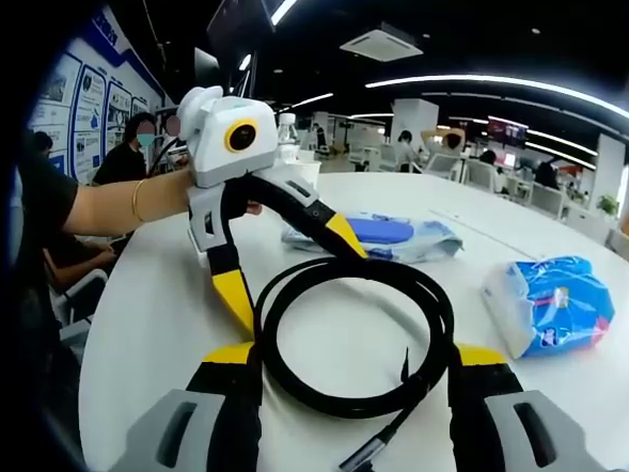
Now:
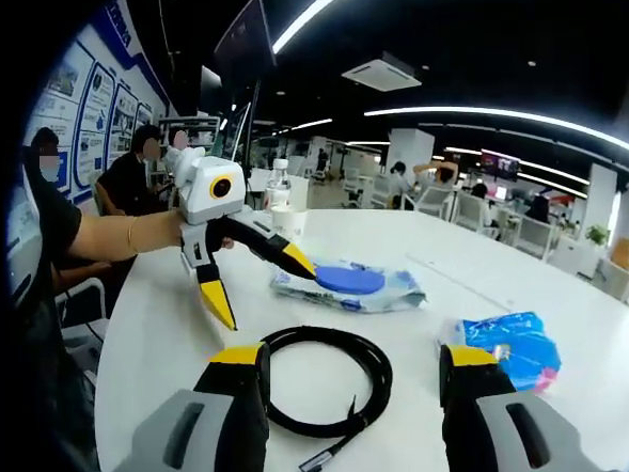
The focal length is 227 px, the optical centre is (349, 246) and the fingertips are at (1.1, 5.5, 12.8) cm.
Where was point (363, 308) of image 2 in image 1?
[395, 257]
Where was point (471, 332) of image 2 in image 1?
[532, 272]
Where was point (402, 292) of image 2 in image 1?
[436, 239]
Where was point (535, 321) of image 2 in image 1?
[587, 265]
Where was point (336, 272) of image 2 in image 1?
[358, 223]
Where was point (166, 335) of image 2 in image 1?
[171, 317]
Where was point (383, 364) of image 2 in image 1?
[442, 304]
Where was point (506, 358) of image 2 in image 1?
[565, 305]
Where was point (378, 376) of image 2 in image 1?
[436, 320]
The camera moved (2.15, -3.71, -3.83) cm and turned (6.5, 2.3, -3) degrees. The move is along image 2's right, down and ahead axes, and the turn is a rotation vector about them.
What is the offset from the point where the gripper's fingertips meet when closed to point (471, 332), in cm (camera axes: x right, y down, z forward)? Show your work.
In image 1: (532, 272)
Lens distortion: too large to triangulate
Depth ~ 18.2 cm
Right of the camera ~ 11.6 cm
Down from the camera ~ 8.2 cm
Offset = (right, down, depth) - fingertips = (11.6, 8.2, 18.2) - (1.1, 5.5, 12.8) = (10.5, 2.7, 5.4) cm
Would the fingertips close on that exact spot? no
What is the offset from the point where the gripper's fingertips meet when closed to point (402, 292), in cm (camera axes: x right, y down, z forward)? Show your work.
In image 1: (436, 239)
Lens distortion: too large to triangulate
Depth ~ 29.8 cm
Right of the camera ~ 7.1 cm
Down from the camera ~ 6.2 cm
Offset = (right, down, depth) - fingertips = (7.1, 6.2, 29.8) - (1.1, 5.5, 12.8) = (6.0, 0.7, 17.0) cm
Would the fingertips close on that exact spot? no
